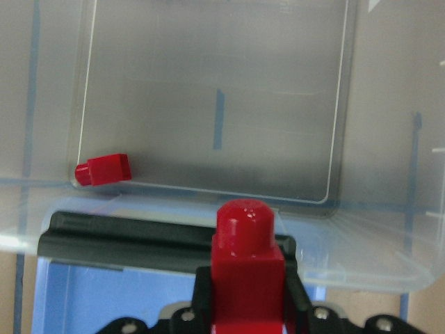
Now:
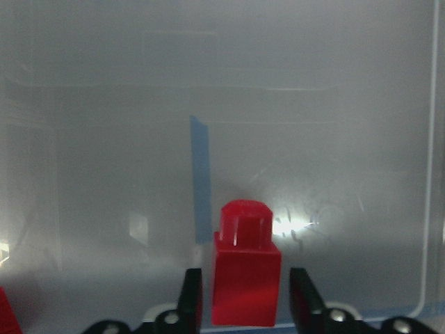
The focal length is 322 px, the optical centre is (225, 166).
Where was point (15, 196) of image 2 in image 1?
[138, 116]
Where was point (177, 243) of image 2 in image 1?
[204, 147]
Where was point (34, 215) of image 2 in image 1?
[145, 125]
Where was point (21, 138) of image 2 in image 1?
[145, 91]
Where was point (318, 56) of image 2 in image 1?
[280, 67]
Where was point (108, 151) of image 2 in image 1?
[180, 101]
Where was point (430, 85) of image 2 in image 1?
[337, 85]
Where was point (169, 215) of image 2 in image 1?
[202, 133]
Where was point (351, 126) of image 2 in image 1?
[294, 101]
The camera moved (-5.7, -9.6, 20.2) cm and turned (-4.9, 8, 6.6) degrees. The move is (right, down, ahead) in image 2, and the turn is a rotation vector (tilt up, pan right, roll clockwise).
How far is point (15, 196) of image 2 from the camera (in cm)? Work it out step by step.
Match in image 1: (138, 116)
Lens distortion: small
Corrected for the turn = (138, 116) rotated by (4.9, -8, -6.6) degrees = (78, 98)
Disparity in y = 98 - 196 = -98 px
Pixels from centre = 98 - 166 = -68 px
Depth = (focal length × move down - pixels from centre × move ahead) / disparity = (322 × (-9.6) - (-68) × 20.2) / (-98) = (-3091.2 - (-1373.6)) / (-98) = -1717.6 / (-98) = 17.5 cm
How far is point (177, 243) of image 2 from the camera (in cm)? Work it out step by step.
Match in image 1: (204, 147)
Lens distortion: small
Corrected for the turn = (204, 147) rotated by (4.9, -8, -6.6) degrees = (154, 124)
Disparity in y = 124 - 243 = -119 px
Pixels from centre = 124 - 166 = -42 px
Depth = (focal length × move down - pixels from centre × move ahead) / disparity = (322 × (-9.6) - (-42) × 20.2) / (-119) = (-3091.2 - (-848.4)) / (-119) = -2242.8 / (-119) = 18.8 cm
